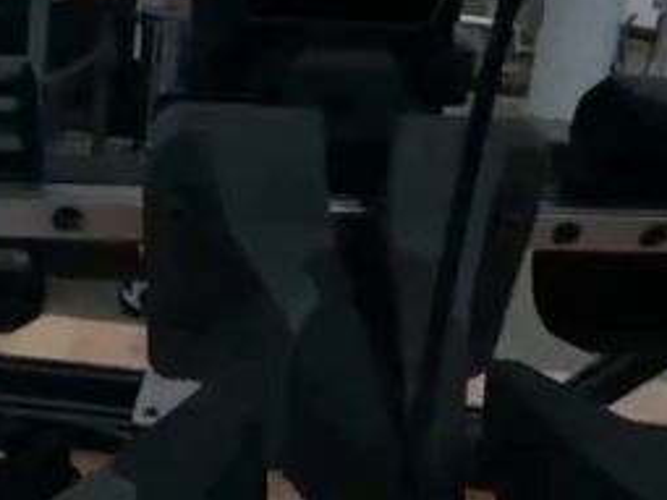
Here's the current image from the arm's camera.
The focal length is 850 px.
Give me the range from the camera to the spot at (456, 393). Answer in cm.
About 12.4 centimetres.
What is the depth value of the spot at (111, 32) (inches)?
113.4 inches from the camera.
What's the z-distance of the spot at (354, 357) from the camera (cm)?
Depth: 12.6 centimetres.
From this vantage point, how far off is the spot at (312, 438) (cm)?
12.3 centimetres or so.
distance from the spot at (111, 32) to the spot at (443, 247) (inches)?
~116.0 inches
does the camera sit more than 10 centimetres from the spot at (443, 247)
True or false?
true
